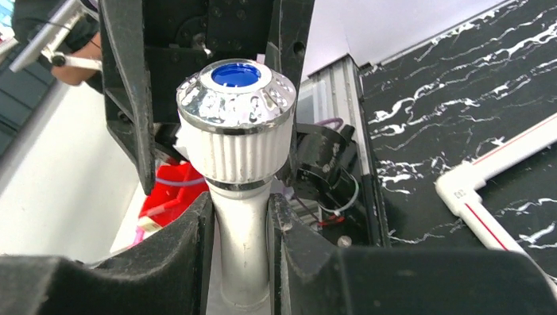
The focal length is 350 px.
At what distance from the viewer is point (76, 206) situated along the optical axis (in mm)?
2028

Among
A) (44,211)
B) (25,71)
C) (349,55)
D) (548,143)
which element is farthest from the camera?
(25,71)

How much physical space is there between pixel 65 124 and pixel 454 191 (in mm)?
2336

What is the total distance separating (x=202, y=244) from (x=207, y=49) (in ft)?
0.465

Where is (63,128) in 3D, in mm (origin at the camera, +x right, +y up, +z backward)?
(-1367, 187, -2098)

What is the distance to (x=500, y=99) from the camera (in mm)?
463

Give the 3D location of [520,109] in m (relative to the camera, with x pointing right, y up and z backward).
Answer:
(0.298, 0.060, -0.440)

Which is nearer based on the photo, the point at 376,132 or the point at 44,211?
the point at 376,132

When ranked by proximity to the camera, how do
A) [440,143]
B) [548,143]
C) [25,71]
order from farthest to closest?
1. [25,71]
2. [440,143]
3. [548,143]

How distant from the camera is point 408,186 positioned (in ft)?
1.546

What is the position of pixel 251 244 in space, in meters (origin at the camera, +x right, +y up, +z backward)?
(-0.011, -0.033, -0.131)

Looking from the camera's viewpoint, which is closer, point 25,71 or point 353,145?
point 353,145

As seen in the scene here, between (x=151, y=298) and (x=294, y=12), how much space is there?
0.181 meters

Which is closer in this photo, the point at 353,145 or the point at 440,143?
the point at 440,143

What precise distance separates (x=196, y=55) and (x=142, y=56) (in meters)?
0.047

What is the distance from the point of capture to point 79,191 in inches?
81.33

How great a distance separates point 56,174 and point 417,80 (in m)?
2.122

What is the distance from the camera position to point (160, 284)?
0.061 metres

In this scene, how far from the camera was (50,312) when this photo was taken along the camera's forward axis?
0.112 ft

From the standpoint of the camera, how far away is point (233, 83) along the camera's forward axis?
0.340ft

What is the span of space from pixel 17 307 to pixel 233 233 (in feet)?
0.332

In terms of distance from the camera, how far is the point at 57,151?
2032mm

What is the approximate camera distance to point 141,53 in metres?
0.168
